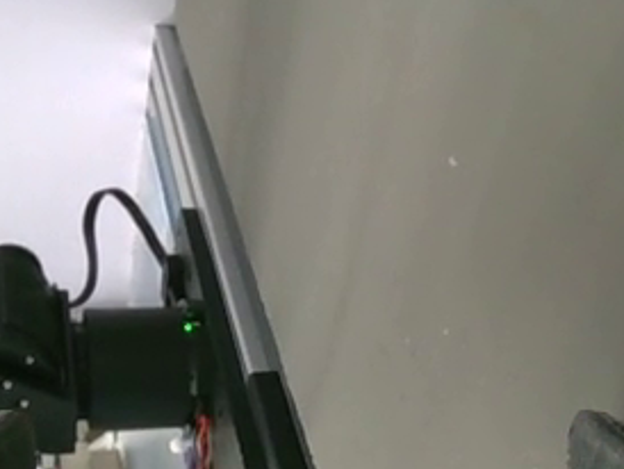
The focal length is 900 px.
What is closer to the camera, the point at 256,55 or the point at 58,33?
the point at 256,55

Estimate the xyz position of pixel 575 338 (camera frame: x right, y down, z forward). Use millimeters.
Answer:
(49, 19, 164)

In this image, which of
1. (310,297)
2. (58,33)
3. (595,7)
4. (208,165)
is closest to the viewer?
(595,7)

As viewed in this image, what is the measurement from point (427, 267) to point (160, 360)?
9.29 inches

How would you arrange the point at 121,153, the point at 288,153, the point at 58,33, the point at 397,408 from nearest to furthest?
the point at 397,408 < the point at 288,153 < the point at 58,33 < the point at 121,153

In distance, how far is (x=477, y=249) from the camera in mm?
201

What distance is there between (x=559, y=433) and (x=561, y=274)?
31 millimetres

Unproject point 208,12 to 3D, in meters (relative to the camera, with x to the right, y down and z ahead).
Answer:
(-0.056, -0.119, 0.492)

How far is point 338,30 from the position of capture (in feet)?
0.959

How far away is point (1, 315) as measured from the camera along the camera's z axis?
0.399m

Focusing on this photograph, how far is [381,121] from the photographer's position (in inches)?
10.06

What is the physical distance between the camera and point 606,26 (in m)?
0.157

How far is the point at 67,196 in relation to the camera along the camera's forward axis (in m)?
0.746

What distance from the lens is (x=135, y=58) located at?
2.265 feet

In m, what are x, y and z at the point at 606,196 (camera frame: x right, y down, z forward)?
(0.051, -0.006, 0.155)

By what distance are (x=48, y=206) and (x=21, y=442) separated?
2.079 feet

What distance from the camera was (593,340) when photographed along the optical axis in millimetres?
159

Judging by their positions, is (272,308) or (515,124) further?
(272,308)

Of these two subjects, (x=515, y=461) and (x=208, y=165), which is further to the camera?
(x=208, y=165)

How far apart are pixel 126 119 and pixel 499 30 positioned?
0.561m

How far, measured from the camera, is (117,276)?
2.635ft

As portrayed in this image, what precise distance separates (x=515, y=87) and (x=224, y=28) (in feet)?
0.955

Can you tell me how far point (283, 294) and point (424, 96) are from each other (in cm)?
14.1
